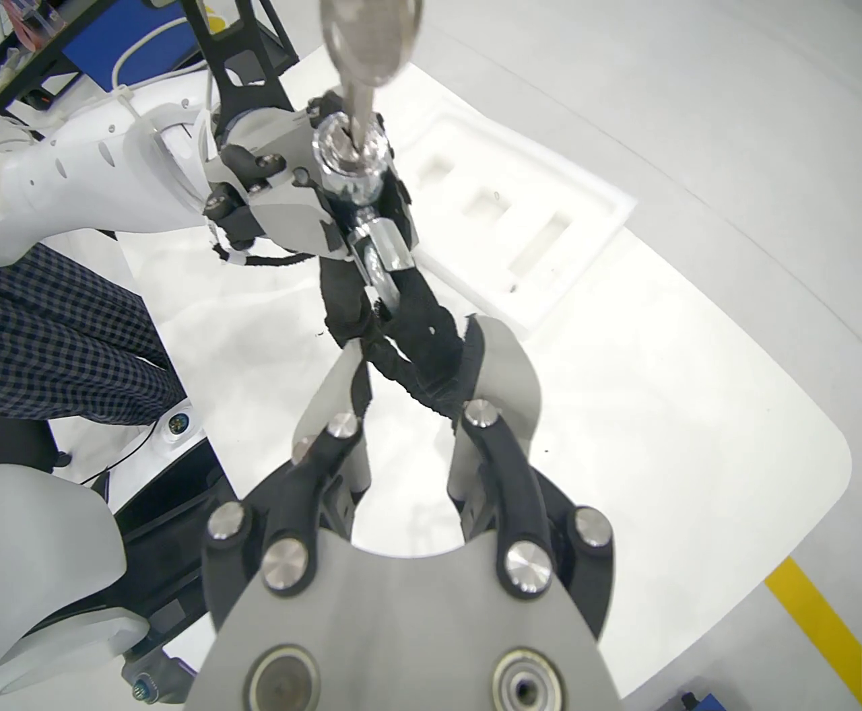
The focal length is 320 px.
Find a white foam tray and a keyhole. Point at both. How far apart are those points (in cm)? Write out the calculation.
White foam tray: at (609, 203), depth ~ 37.4 cm
Keyhole: at (345, 144), depth ~ 8.3 cm
Difference in the image plane ~ 27.2 cm
Depth difference = 37.4 - 8.3 = 29.1 cm
Distance = sqrt(difference in the image plane**2 + depth difference**2) = sqrt(27.2**2 + 29.1**2) = 39.8 cm
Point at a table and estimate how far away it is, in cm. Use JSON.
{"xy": [674, 377], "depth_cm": 35.2}
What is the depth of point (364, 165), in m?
0.086
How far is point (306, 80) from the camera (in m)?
0.563
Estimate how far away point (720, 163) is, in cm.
97.7
